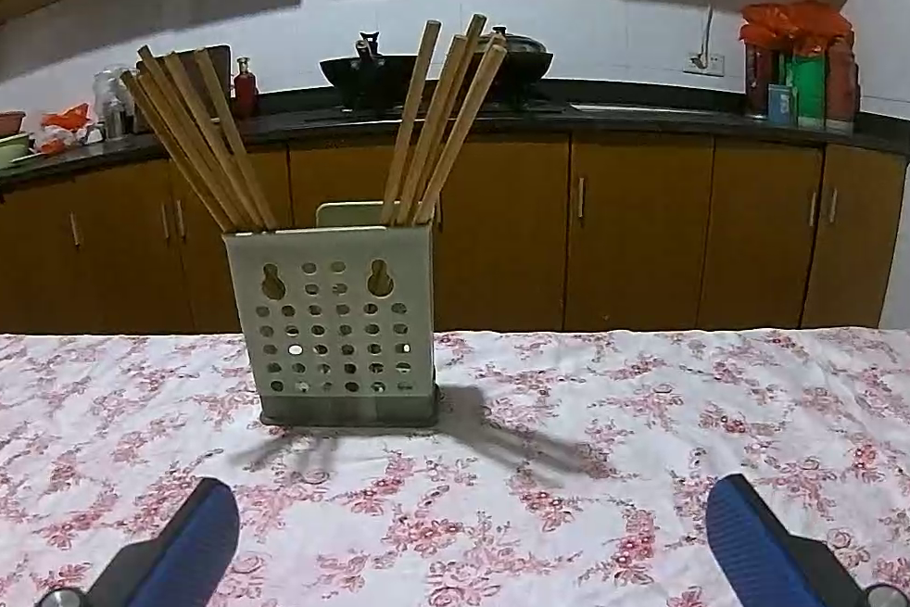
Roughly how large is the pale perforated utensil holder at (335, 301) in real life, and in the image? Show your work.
True size ≈ 15.7 cm
Edge pixels: (326, 204), (333, 424)
Size in the image = √((333 − 326)² + (424 − 204)²) = 220 px
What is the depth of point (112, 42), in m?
1.780
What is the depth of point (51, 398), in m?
0.410
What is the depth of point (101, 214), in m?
1.500
